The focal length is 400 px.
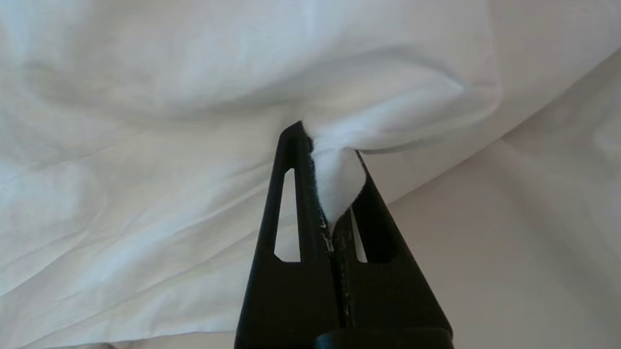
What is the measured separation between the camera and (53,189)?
7.36 inches

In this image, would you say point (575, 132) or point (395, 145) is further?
point (575, 132)

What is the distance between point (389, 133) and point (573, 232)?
0.089 metres

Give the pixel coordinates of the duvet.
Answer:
[336,181]

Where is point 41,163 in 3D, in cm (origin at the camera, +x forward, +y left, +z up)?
(18.6, 13.2, 0.5)

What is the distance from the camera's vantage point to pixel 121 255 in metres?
0.174

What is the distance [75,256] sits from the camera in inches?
7.47

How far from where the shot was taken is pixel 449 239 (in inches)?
6.81

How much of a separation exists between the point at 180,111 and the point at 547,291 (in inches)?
6.00

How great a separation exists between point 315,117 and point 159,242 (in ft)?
0.282

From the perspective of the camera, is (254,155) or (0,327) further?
(0,327)

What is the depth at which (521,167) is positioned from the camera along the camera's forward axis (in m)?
0.161

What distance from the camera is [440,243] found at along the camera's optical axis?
0.175 meters

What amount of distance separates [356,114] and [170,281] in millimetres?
109

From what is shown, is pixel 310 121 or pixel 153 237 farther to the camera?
pixel 153 237

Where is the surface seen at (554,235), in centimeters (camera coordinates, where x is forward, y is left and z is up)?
(15.3, -9.1, -2.3)

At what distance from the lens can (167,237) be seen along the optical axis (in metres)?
0.159

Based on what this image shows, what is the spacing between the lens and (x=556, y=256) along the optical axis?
0.498 feet
